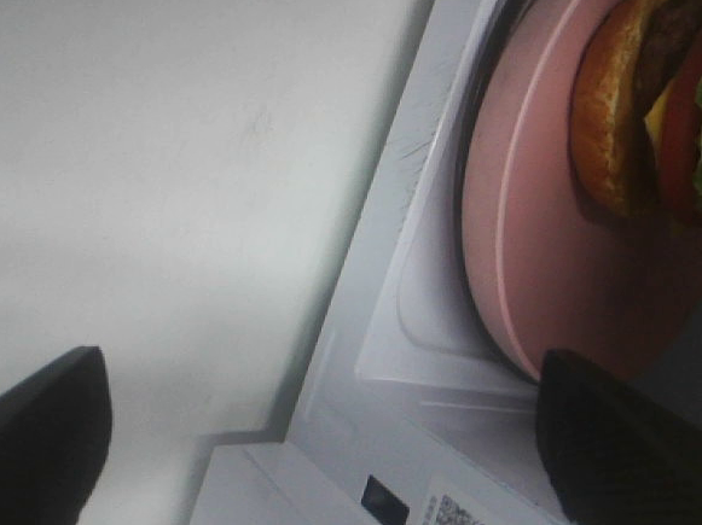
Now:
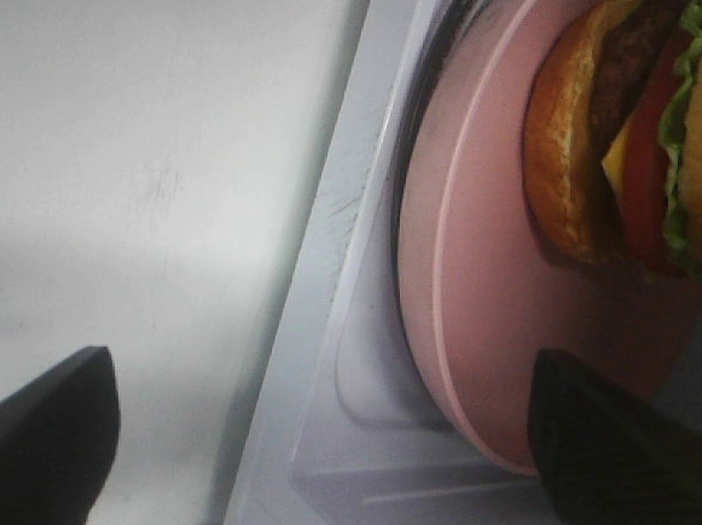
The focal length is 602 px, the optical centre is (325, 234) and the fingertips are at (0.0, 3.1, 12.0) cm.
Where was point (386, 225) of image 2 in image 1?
[450, 168]
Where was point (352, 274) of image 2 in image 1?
[418, 209]
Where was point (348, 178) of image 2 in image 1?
[419, 126]
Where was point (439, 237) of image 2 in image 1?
[505, 174]
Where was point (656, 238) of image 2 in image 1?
[687, 189]
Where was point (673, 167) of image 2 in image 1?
out of view
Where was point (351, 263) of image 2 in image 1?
[418, 199]
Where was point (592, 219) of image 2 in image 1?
[629, 174]
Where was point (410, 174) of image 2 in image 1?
[480, 118]
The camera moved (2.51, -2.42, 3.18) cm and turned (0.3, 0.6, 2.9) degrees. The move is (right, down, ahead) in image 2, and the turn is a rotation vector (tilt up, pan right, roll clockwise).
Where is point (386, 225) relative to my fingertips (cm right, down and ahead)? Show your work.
Match in image 1: (450, 168)
Lens distortion: small
Without the rotation = (450, 168) rotated by (-0.3, -0.6, -2.9) degrees = (440, 165)
Disparity in y = 165 - 225 = -60 px
Pixels from centre = 165 - 234 = -69 px
Depth = (focal length * move down - pixels from centre * move ahead) / disparity = (602 * (-2.42) - (-69) * 3.18) / (-60) = (-1456.84 - (-219.42)) / (-60) = -1237.42 / (-60) = 20.6 cm
Right of the camera = (x - centre x) * depth / focal length = (386 - 325) * 20.6 / 602 = 2.1 cm
Down from the camera = (y - centre y) * depth / focal length = (225 - 234) * 20.6 / 602 = -0.3 cm
Offset = (right, down, depth) - fingertips = (2.1, -0.3, 20.6) - (0.0, 3.1, 12.0) = (2.1, -3.4, 8.6) cm
Is that point where the fingertips would close? no
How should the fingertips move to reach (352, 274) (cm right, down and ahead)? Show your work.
Match in image 1: (418, 209)
Lens distortion: small
Without the rotation = (418, 209) rotated by (-0.3, -0.6, -2.9) degrees = (410, 208)
Disparity in y = 208 - 274 = -66 px
Pixels from centre = 208 - 234 = -26 px
Depth = (focal length * move down - pixels from centre * move ahead) / disparity = (602 * (-2.42) - (-26) * 3.18) / (-66) = (-1456.84 - (-82.68)) / (-66) = -1374.16 / (-66) = 20.8 cm
Right of the camera = (x - centre x) * depth / focal length = (352 - 325) * 20.8 / 602 = 0.9 cm
Down from the camera = (y - centre y) * depth / focal length = (274 - 234) * 20.8 / 602 = 1.4 cm
Offset = (right, down, depth) - fingertips = (0.9, 1.4, 20.8) - (0.0, 3.1, 12.0) = (0.9, -1.7, 8.8) cm
Is that point where the fingertips would close? no
